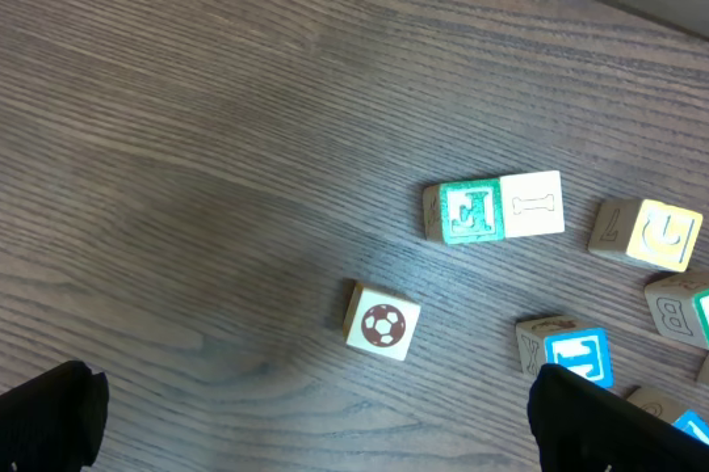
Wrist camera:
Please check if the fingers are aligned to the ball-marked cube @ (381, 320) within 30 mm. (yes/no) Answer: No
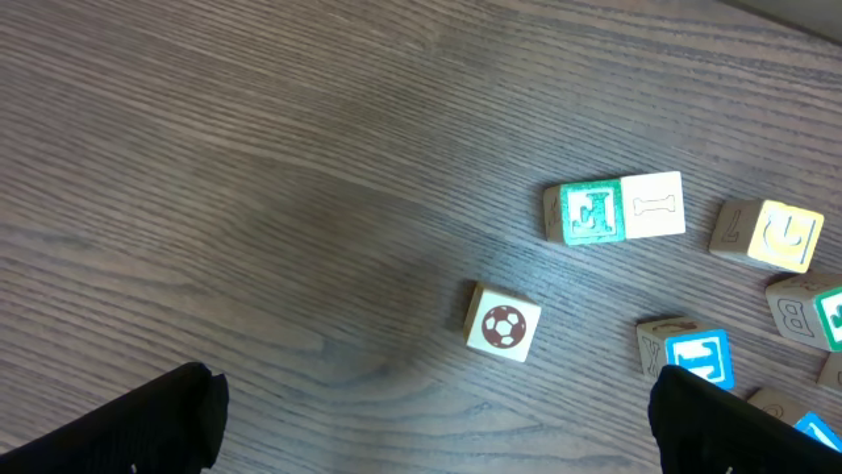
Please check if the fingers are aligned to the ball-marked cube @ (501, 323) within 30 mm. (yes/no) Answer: No
